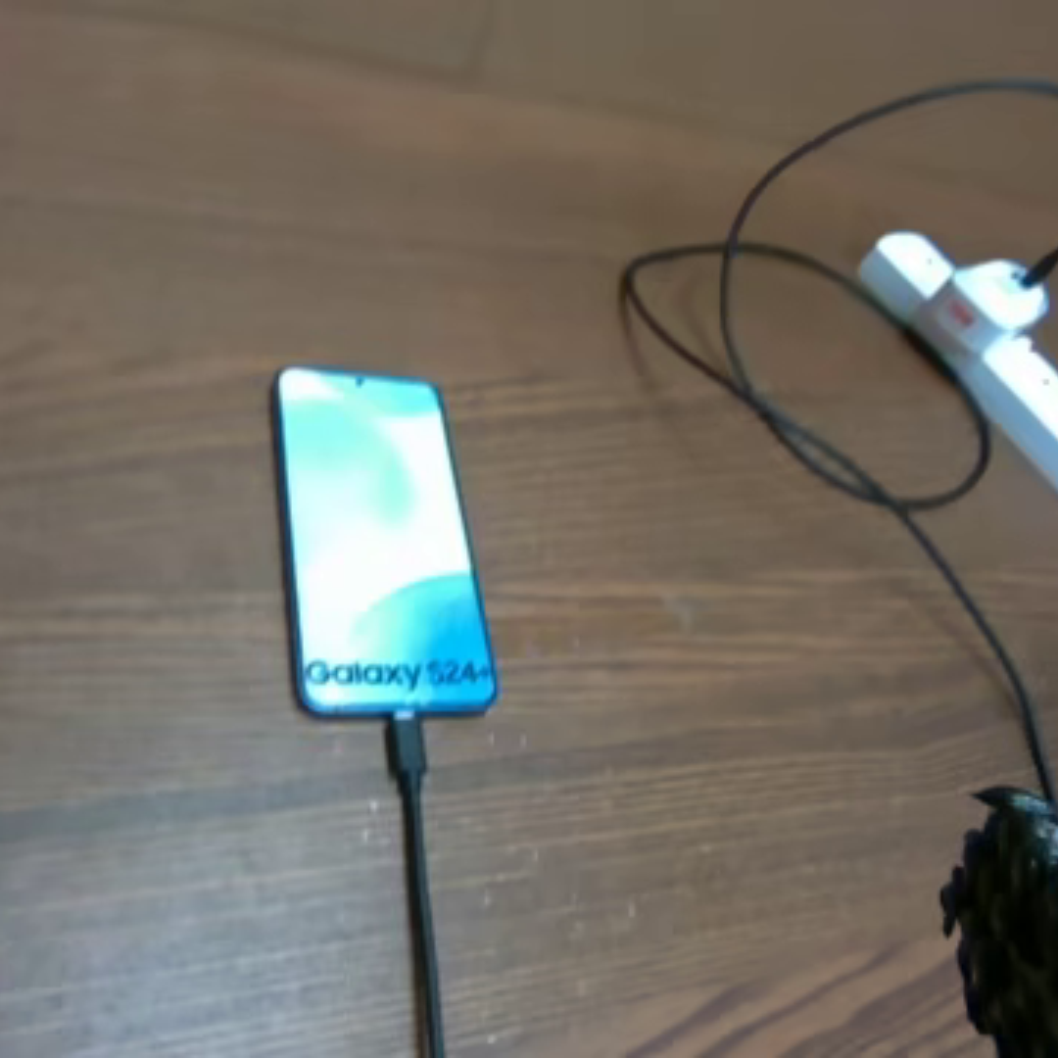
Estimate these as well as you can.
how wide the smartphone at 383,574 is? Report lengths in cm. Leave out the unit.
7.5
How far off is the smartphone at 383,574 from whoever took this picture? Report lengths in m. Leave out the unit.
0.368
